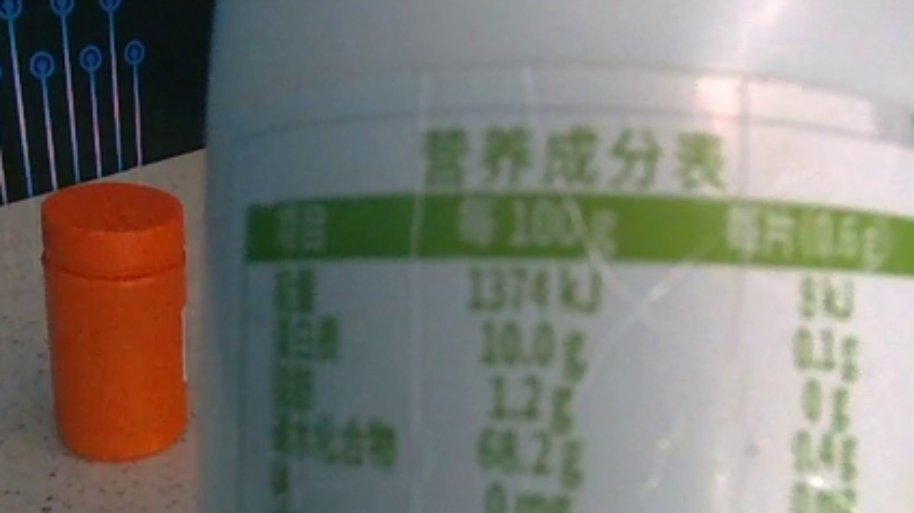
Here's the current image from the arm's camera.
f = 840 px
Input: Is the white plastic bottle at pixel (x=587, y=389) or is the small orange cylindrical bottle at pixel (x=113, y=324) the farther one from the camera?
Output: the small orange cylindrical bottle
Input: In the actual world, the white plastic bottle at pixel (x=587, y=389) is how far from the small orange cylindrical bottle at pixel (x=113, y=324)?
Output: 33.3cm
